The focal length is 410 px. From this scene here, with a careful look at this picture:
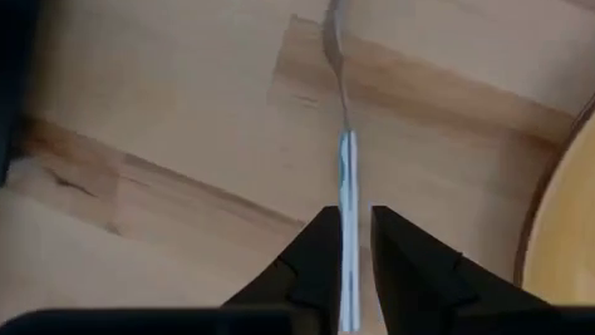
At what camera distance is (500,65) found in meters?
0.176

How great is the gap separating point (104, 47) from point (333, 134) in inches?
4.88

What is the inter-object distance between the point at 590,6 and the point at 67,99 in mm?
255

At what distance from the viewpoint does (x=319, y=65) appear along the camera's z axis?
0.191m

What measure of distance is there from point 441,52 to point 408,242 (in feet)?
0.416

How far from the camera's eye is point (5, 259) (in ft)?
0.813

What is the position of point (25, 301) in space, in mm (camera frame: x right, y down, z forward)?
(-162, 80, 252)

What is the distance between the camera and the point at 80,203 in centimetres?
23.1

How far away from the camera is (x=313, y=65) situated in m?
0.192

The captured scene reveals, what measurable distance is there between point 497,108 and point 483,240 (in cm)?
6.4

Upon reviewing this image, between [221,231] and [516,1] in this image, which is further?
[221,231]

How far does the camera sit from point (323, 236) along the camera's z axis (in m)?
0.085

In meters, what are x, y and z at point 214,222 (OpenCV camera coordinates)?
(-0.044, 0.029, 0.218)

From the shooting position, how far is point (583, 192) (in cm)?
16.6

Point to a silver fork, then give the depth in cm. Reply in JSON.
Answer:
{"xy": [347, 168], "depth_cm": 19.7}

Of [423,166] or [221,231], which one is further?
[221,231]

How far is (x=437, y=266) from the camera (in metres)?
0.071
